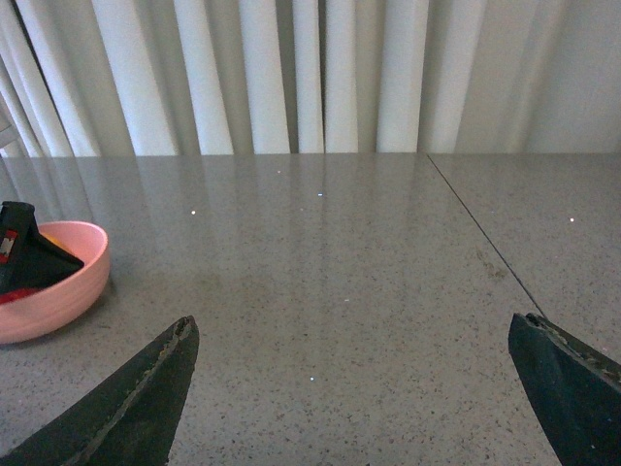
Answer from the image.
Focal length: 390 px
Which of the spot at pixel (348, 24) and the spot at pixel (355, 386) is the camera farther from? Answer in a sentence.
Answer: For the spot at pixel (348, 24) versus the spot at pixel (355, 386), the deeper object is the spot at pixel (348, 24).
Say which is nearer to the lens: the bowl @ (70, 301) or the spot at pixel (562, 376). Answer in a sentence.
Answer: Between the bowl @ (70, 301) and the spot at pixel (562, 376), the lens is nearest to the spot at pixel (562, 376).
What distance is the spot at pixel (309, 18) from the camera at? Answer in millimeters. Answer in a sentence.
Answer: The camera sees the spot at pixel (309, 18) at a depth of 593 mm.
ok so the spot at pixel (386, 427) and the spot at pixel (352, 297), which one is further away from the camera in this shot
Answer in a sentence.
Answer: From the camera's viewpoint, the farther of the spot at pixel (386, 427) and the spot at pixel (352, 297) is the spot at pixel (352, 297).
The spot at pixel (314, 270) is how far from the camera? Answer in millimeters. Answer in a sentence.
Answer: The camera's distance to the spot at pixel (314, 270) comes out to 392 mm.
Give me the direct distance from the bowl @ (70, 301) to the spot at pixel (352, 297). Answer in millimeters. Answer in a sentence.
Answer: The bowl @ (70, 301) and the spot at pixel (352, 297) sit about 228 mm from each other.
